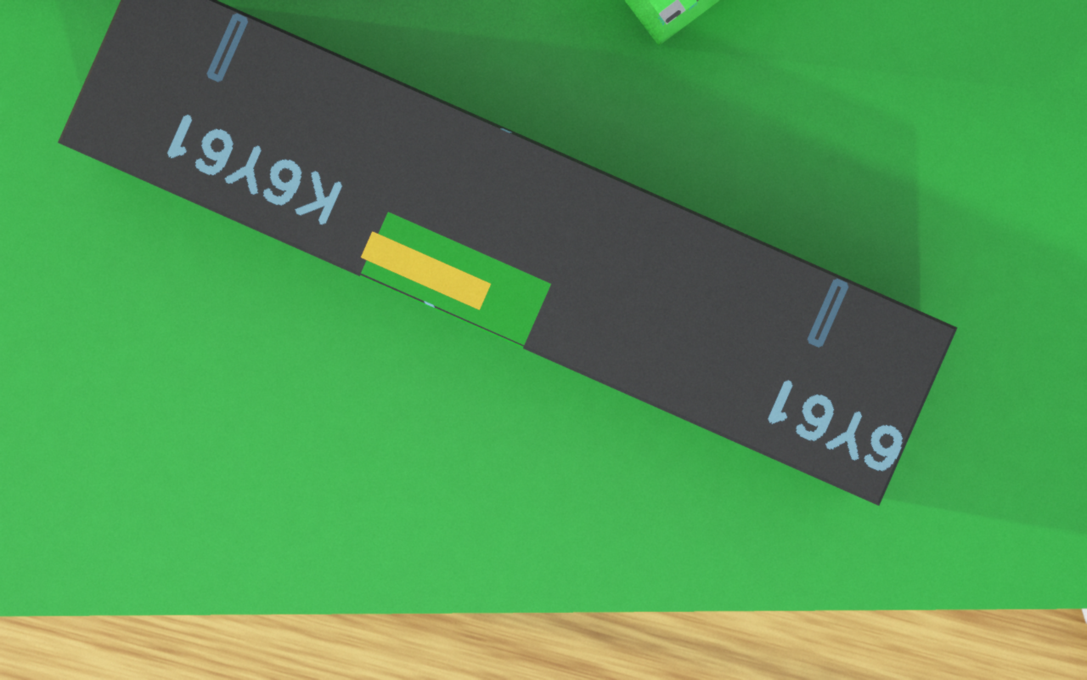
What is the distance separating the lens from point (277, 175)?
1.345 ft

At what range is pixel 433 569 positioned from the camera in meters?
0.45

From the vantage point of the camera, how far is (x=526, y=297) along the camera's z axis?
0.41 meters

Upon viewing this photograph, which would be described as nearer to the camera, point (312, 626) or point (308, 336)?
point (308, 336)

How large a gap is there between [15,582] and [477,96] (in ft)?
0.54

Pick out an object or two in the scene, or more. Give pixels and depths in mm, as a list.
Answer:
- box (510, 237): 410 mm

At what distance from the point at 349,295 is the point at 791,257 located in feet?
0.37

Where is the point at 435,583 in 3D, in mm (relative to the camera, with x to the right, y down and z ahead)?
(-27, 60, 450)

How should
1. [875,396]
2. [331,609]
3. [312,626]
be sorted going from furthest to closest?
[312,626], [331,609], [875,396]

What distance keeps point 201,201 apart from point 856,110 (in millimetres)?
162

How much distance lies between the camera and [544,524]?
0.45 meters

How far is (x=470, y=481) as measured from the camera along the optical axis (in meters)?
0.45

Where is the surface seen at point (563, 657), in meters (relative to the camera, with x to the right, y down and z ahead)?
(0.008, 0.121, 0.696)

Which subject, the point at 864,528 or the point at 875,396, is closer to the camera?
the point at 875,396

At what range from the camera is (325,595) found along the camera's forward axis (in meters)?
0.45

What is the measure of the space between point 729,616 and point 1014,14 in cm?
31.1

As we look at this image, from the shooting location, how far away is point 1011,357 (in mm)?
451

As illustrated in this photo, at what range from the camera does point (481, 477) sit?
0.45 meters
